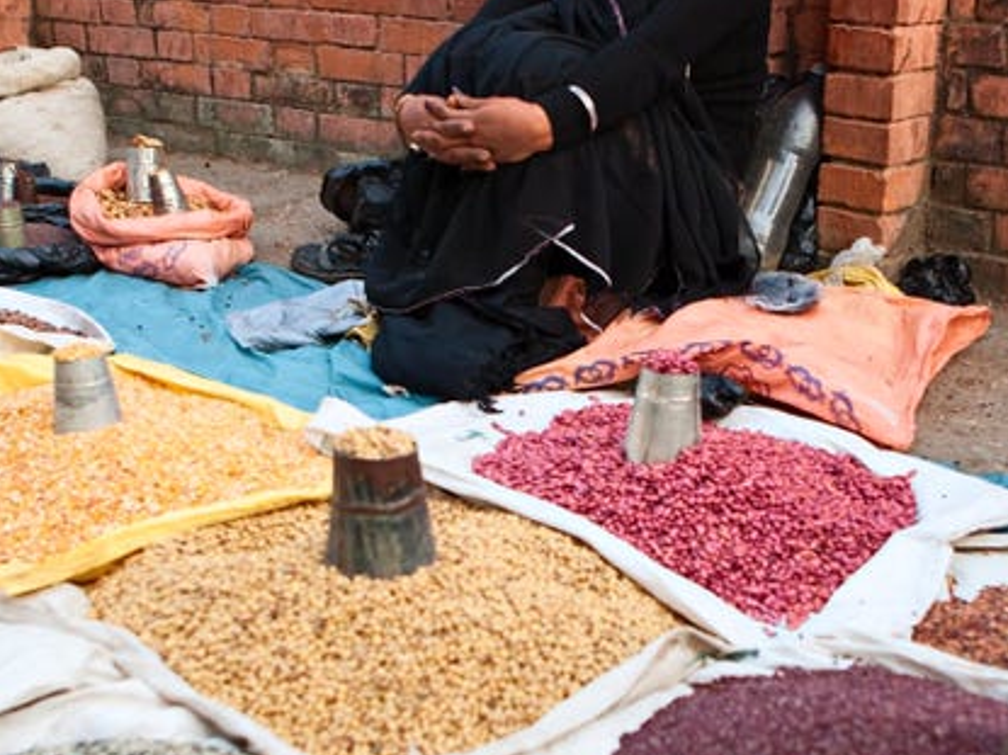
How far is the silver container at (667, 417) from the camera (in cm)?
306.2
